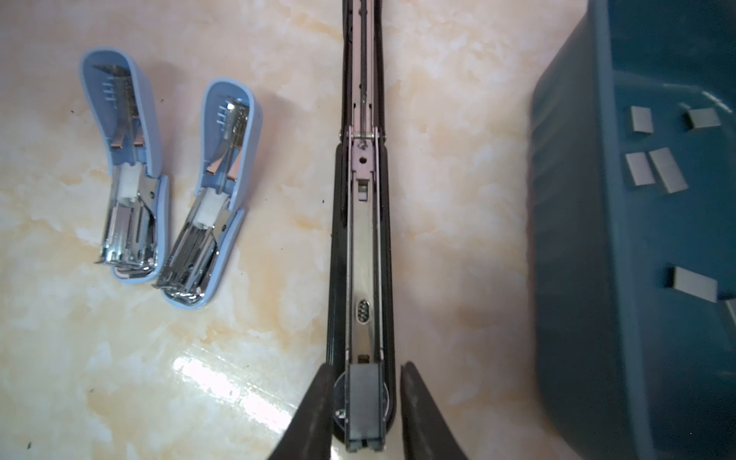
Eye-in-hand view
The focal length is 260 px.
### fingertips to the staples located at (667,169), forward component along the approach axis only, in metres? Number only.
0.096

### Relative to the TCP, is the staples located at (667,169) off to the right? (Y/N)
Y.

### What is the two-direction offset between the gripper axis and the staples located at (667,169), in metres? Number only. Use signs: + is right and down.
(0.190, -0.048)

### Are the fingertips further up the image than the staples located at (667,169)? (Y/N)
N.

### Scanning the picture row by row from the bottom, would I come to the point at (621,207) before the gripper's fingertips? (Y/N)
N.

